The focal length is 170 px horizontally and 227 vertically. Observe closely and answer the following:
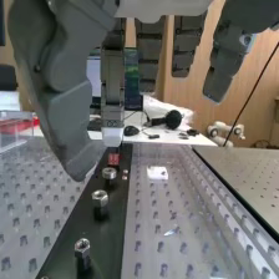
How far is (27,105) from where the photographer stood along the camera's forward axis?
2.711 m

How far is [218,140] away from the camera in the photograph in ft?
8.505

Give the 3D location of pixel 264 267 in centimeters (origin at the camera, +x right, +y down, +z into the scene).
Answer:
(12.4, 9.7, 17.0)

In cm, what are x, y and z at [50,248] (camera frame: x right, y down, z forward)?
(-9.4, 8.5, 17.5)

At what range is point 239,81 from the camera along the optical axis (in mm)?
2765

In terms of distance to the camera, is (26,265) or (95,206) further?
(95,206)

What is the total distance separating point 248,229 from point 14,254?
267 mm

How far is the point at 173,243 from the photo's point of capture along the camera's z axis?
190 mm

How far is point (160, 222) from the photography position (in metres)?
0.220

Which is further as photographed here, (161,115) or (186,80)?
(186,80)

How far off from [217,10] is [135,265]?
3052mm

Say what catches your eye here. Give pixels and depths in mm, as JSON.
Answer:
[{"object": "bar", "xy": [115, 232], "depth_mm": 189}]

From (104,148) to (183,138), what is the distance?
22.31 inches

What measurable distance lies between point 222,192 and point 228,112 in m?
2.855

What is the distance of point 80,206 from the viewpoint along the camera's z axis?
229 millimetres

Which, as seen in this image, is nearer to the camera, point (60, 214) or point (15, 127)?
point (60, 214)

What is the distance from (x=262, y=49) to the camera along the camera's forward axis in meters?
2.722

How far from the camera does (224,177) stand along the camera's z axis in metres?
0.358
